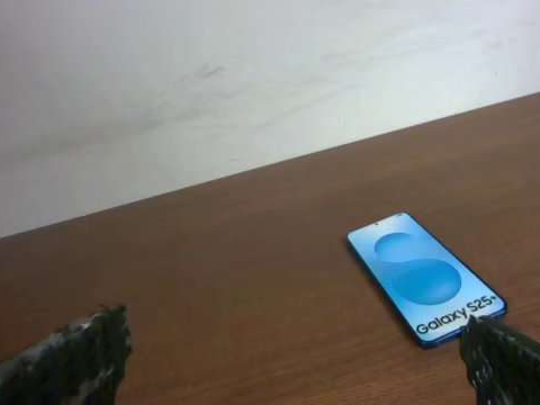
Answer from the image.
As for the point at x=21, y=360 and the pale wall at x=223, y=91, the farther away is the pale wall at x=223, y=91.
The point at x=513, y=209 appears at a camera distance of 36 cm.
Measured from the camera, the point at x=249, y=79 is 57 cm away.
The camera sees the point at x=231, y=320 at a depth of 35 cm.
